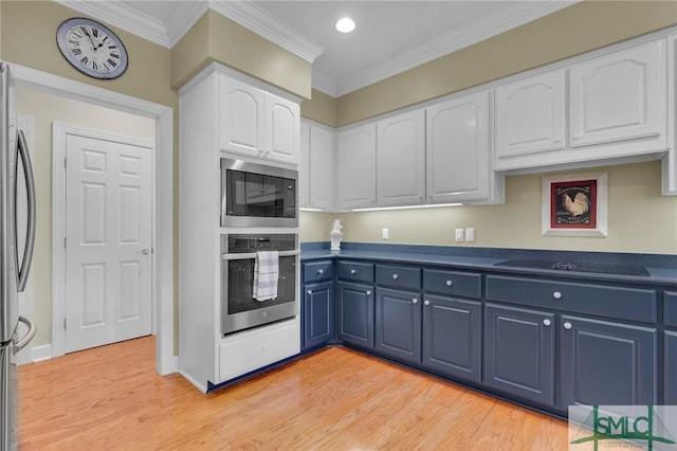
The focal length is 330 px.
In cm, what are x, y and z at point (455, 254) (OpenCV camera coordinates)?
(108, 27, 306)

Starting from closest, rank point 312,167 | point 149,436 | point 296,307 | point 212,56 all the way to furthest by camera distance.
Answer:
point 149,436
point 212,56
point 296,307
point 312,167

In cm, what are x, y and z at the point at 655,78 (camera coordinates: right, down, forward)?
(189, -87, 197)

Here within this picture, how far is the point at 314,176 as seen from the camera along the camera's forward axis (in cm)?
351

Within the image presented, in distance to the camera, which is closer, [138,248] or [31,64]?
[31,64]

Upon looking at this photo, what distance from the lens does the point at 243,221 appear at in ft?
8.04

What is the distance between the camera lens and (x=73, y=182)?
311 cm

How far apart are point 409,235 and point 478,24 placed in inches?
74.5

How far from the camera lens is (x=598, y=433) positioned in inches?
74.5

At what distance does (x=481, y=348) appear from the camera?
91.4 inches

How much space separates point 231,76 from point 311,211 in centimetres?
170

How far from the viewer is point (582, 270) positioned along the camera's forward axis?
2.04m

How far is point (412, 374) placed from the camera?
2.66m

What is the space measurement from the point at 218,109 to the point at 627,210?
2909 millimetres

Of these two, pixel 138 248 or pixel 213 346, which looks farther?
pixel 138 248

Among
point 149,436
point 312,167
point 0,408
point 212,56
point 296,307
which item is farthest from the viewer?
point 312,167

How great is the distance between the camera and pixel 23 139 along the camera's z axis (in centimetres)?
144

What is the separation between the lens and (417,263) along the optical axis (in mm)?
2639

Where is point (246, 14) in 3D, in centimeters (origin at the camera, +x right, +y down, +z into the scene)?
(-66, -152, 240)

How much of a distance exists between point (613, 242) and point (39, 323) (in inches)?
184

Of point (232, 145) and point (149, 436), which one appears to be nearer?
point (149, 436)

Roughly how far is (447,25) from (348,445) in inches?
120

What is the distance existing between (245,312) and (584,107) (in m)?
2.76
